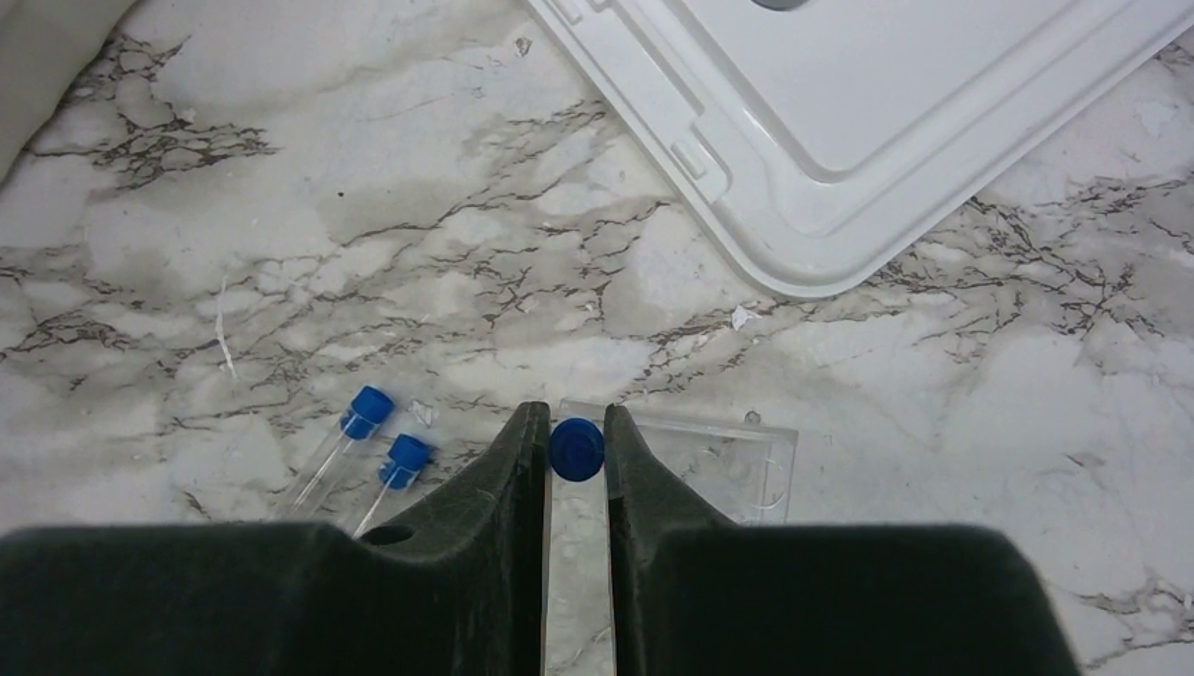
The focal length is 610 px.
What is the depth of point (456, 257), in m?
0.228
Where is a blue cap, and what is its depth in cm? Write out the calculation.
Position in the image: (577, 442)
Edges: (576, 418), (576, 480)
Span in pixels = 480 - 418 = 62 px
Real span ≈ 1.3 cm
Depth = focal length × real span / span in pixels = 610 × 1.3 / 62 = 12.8 cm
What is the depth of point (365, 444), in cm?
22.4
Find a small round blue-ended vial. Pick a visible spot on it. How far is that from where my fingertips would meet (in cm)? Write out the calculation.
Where the fingertips would meet: at (579, 419), depth ≈ 14.9 cm
Small round blue-ended vial: at (409, 454), depth ≈ 21.4 cm
Ahead = object depth - fingertip depth = 21.4 - 14.9 = 6.5 cm
Right of the fingertips ≈ -6.2 cm
Down from the fingertips ≈ 2.1 cm
Total distance = √(ahead² + right² + down²) = √(6.5² + (-6.2)² + 2.1²) = 9.2 cm
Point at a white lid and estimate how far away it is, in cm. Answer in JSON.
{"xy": [827, 116], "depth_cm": 21.7}
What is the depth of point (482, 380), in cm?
22.5
